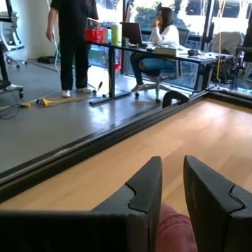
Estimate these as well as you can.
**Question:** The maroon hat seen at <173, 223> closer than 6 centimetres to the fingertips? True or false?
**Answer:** False.

